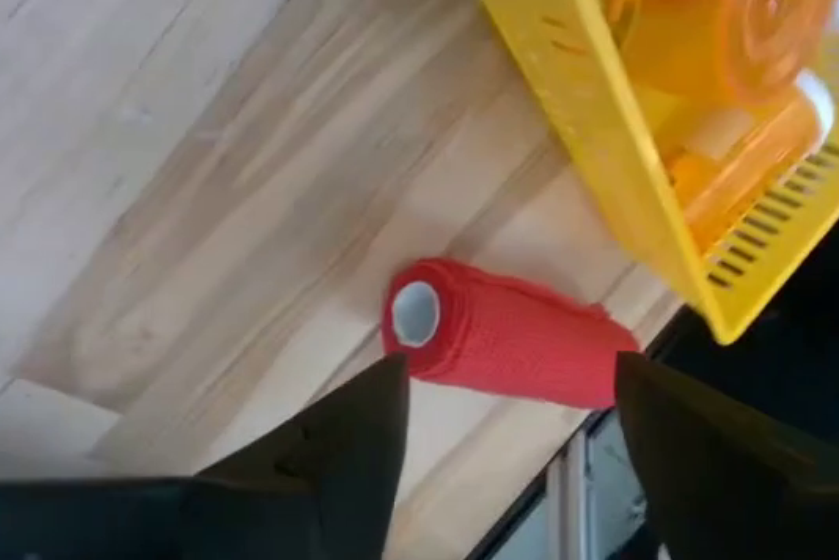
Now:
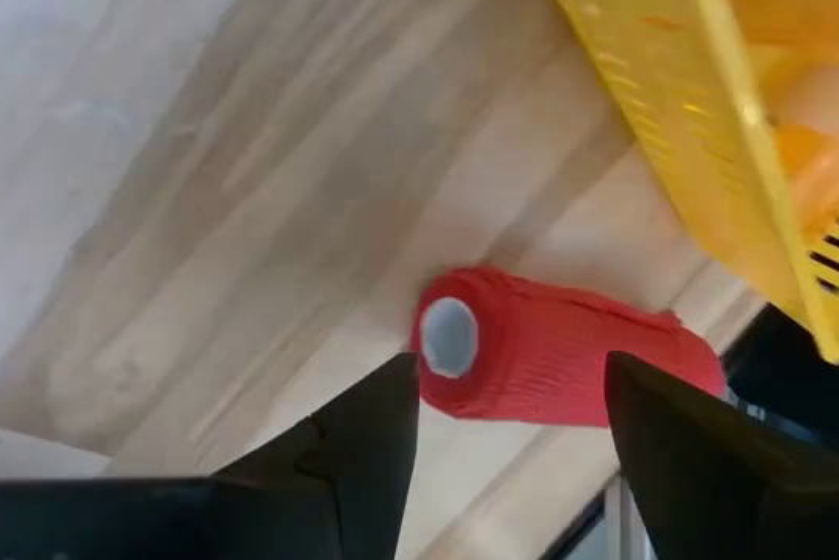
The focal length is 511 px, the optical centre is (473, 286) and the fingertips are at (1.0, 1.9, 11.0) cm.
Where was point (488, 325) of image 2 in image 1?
[448, 306]
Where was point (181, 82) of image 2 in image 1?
[210, 98]
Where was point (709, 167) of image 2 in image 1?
[627, 187]
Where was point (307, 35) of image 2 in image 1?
[310, 66]
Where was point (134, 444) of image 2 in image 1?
[142, 403]
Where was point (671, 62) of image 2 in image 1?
[593, 104]
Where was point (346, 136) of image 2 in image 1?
[335, 149]
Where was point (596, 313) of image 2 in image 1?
[537, 302]
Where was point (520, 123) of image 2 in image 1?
[476, 144]
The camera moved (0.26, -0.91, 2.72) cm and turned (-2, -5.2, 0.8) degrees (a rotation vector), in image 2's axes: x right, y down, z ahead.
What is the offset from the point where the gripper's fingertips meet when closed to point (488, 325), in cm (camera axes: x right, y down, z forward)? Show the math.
Same point in image 1: (448, 306)
Lens distortion: small
With the camera's turn undone = (448, 306) rotated by (2, 5.2, -0.8) degrees = (495, 288)
Shift in y = 288 - 325 = -37 px
Pixels from centre = 288 - 286 = 2 px
Depth = (focal length * move down - pixels from centre * move ahead) / shift = (511 * (-0.91) - 2 * 2.72) / (-37) = (-465.01 - 5.44) / (-37) = -470.45 / (-37) = 12.7 cm
Right of the camera = (x - centre x) * depth / focal length = (488 - 473) * 12.7 / 511 = 0.4 cm
Down from the camera = (y - centre y) * depth / focal length = (325 - 286) * 12.7 / 511 = 1.0 cm
From the fingertips = (right, down, depth) - fingertips = (0.4, 1.0, 12.7) - (1.0, 1.9, 11.0) = (-0.6, -0.9, 1.7) cm
Between the fingers? no
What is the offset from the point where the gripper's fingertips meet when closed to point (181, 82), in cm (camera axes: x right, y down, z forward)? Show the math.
Same point in image 1: (210, 98)
Lens distortion: small
With the camera's turn undone = (210, 98) rotated by (2, 5.2, -0.8) degrees = (261, 89)
Shift in x = 261 - 181 = 80 px
Pixels from centre = 261 - 473 = -212 px
Depth = (focal length * move right - pixels from centre * move ahead) / shift = (511 * 0.26 - (-212) * 2.72) / 80 = (132.86 - (-576.64)) / 80 = 709.5 / 80 = 8.9 cm
Right of the camera = (x - centre x) * depth / focal length = (181 - 473) * 8.9 / 511 = -5.1 cm
Down from the camera = (y - centre y) * depth / focal length = (82 - 286) * 8.9 / 511 = -3.6 cm
From the fingertips = (right, down, depth) - fingertips = (-5.1, -3.6, 8.9) - (1.0, 1.9, 11.0) = (-6.1, -5.5, -2.1) cm
Between the fingers? no
